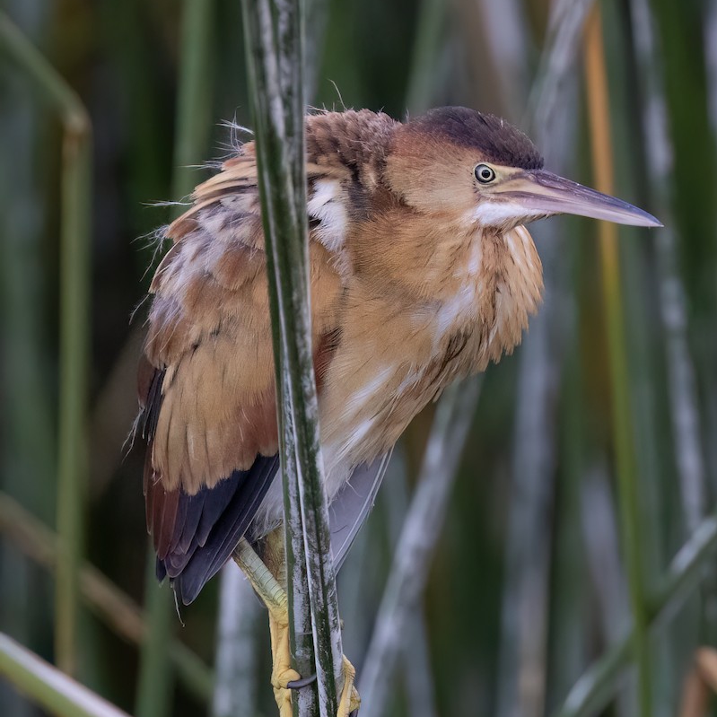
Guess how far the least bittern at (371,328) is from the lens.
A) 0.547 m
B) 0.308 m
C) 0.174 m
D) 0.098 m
A
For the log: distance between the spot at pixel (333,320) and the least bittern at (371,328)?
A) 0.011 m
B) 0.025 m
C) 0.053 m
A
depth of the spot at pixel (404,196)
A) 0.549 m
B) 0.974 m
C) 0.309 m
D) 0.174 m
A
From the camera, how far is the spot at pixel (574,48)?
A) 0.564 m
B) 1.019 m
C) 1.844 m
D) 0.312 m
A
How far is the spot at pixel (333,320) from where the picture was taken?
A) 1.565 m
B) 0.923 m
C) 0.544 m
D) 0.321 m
C
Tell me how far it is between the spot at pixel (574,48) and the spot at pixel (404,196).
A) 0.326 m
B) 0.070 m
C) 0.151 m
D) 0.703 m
B
